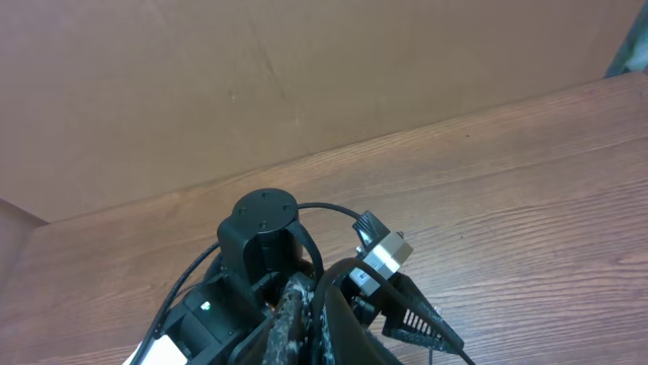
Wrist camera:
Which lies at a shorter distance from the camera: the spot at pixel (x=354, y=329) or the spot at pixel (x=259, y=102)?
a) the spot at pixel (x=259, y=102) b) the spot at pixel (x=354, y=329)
b) the spot at pixel (x=354, y=329)
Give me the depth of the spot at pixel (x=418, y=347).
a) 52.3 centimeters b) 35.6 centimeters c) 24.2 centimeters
a) 52.3 centimeters
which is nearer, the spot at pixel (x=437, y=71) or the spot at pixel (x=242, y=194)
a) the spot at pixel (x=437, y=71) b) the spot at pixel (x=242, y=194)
a) the spot at pixel (x=437, y=71)
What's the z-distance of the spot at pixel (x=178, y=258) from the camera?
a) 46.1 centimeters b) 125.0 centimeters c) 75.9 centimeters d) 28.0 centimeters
c) 75.9 centimeters
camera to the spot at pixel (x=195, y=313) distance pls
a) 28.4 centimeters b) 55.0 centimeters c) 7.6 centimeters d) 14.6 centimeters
a) 28.4 centimeters
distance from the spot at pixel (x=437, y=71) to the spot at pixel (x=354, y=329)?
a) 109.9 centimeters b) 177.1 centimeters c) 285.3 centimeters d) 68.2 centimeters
d) 68.2 centimeters
